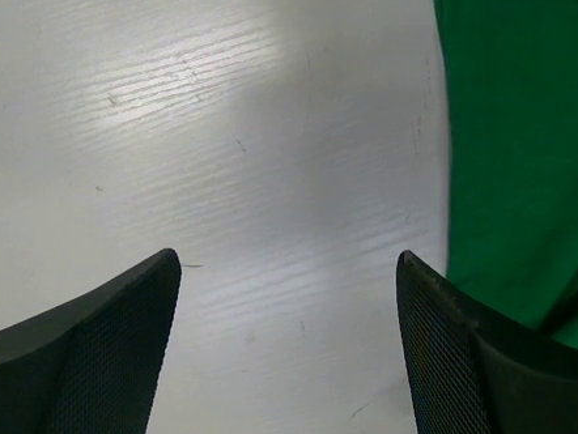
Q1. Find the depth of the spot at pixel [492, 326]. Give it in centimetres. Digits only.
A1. 8.9

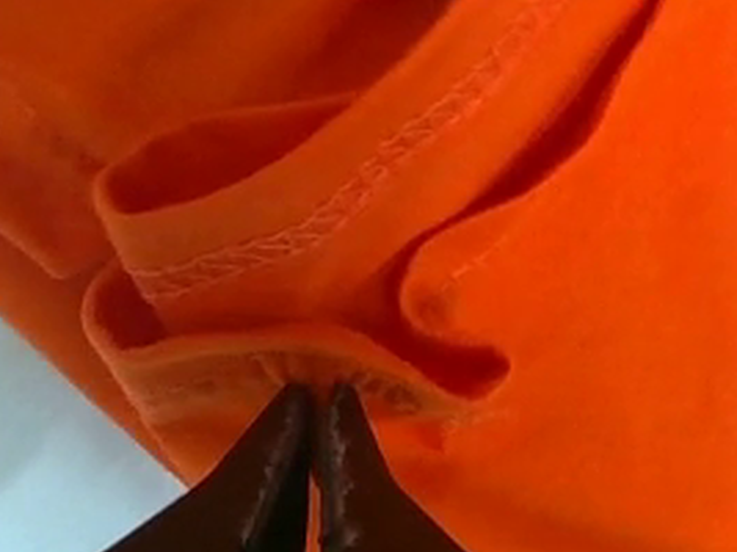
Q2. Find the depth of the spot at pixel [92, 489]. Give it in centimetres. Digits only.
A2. 17.7

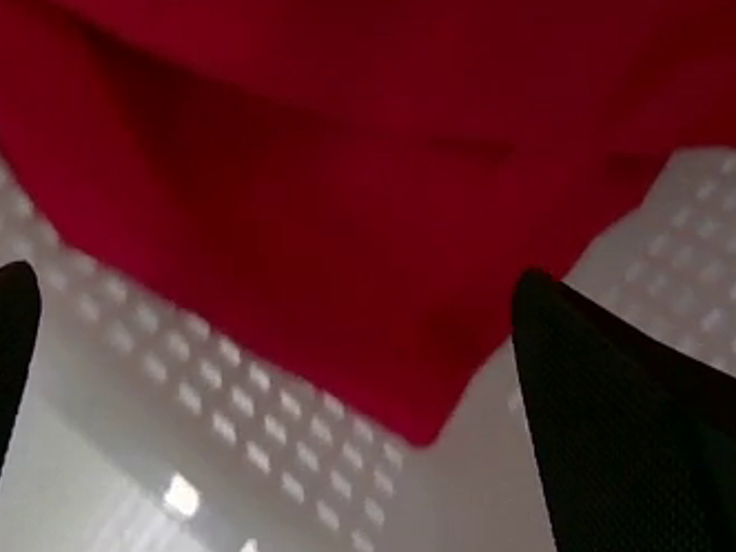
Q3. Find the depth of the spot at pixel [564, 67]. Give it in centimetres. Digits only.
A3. 23.4

